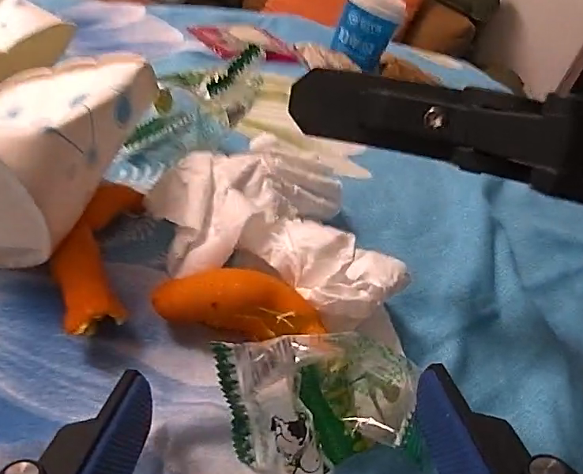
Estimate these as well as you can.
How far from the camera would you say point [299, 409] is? about 13.1 cm
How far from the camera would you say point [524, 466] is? about 7.6 cm
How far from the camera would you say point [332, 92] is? about 12.9 cm
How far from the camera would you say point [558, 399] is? about 20.0 cm
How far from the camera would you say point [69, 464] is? about 7.5 cm
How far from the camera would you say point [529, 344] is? about 22.4 cm
